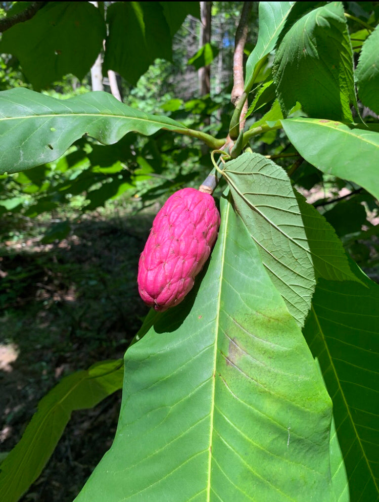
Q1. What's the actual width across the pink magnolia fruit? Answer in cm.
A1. 4.5 centimetres

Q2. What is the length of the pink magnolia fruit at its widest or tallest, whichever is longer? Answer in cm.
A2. 9.1 centimetres

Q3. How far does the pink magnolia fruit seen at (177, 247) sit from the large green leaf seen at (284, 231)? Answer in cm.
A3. 8.1 centimetres

